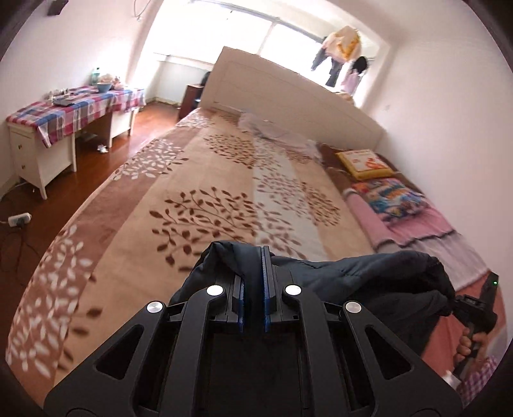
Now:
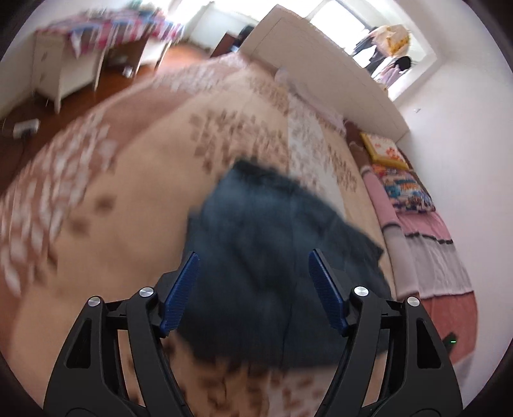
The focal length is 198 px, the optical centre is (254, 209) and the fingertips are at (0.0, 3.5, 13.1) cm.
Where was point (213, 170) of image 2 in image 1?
[177, 261]
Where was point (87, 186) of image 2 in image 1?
[78, 297]
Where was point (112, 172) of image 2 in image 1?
[94, 283]
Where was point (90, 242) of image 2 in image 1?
[91, 339]
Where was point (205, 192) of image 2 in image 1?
[172, 284]
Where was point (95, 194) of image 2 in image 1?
[85, 304]
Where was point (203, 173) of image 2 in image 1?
[168, 266]
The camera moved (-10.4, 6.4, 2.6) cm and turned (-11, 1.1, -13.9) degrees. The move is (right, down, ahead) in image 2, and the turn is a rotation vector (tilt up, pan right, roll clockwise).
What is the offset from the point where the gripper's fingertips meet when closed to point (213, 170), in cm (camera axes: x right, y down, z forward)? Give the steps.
In image 1: (177, 261)
Lens distortion: too large to triangulate
Depth by eye ≈ 35.7 cm
Right of the camera ≈ -7.6 cm
Down from the camera ≈ -7.1 cm
From the fingertips = (right, down, depth) - fingertips = (-7.6, -7.1, 35.7) - (0.0, 3.5, 13.1) = (-7.6, -10.6, 22.6) cm
Would closing now pinch that exact spot? no
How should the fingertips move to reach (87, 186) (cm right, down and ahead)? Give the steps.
In image 1: (78, 297)
Lens distortion: too large to triangulate
Depth by eye ≈ 20.3 cm
Right of the camera ≈ -23.5 cm
Down from the camera ≈ -3.2 cm
From the fingertips = (right, down, depth) - fingertips = (-23.5, -3.2, 20.3) - (0.0, 3.5, 13.1) = (-23.5, -6.7, 7.2) cm
Would closing now pinch that exact spot? no
